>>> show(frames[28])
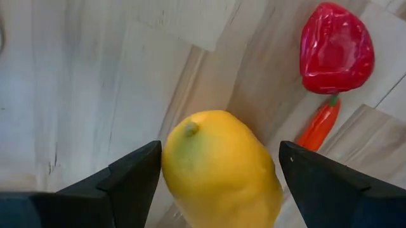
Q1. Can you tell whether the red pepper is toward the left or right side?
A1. Right.

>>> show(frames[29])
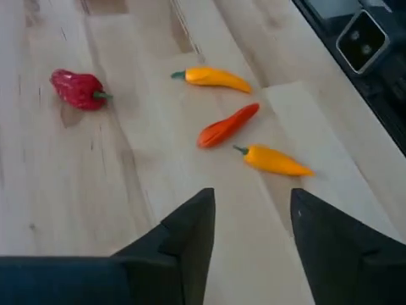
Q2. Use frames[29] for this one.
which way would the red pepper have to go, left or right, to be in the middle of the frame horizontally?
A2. Right.

